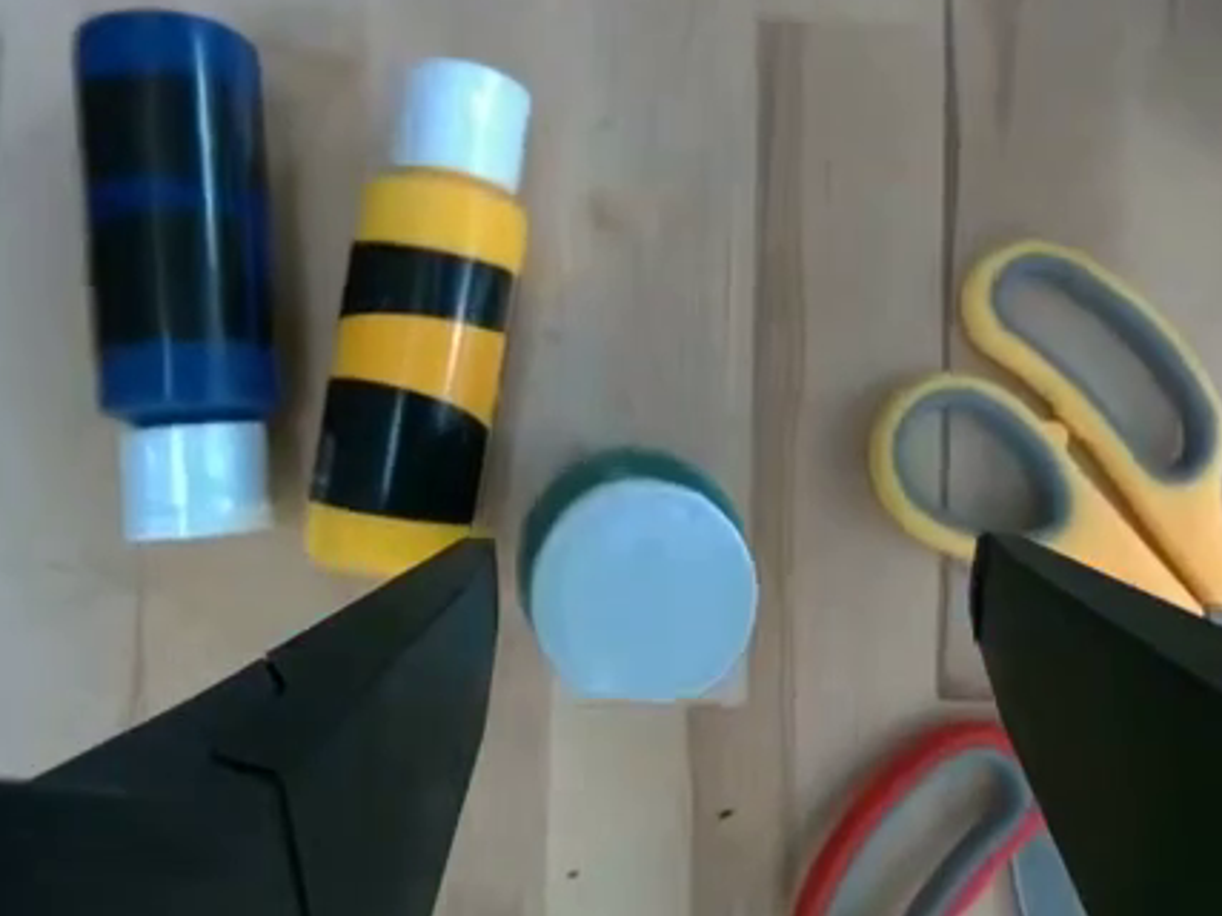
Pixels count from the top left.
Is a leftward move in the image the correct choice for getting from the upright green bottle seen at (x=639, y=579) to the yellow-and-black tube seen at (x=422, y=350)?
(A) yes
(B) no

(A)

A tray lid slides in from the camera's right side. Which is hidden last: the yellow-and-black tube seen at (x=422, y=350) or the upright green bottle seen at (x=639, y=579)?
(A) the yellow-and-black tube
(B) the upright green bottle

(A)

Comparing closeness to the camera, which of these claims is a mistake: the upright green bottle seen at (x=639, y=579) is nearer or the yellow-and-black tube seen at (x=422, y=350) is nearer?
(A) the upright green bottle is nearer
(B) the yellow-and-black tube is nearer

(B)

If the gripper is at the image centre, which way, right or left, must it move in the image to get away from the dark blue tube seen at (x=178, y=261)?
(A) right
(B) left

(A)

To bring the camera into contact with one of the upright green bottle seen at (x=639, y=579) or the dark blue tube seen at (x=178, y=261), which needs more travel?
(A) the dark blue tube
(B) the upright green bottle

(A)

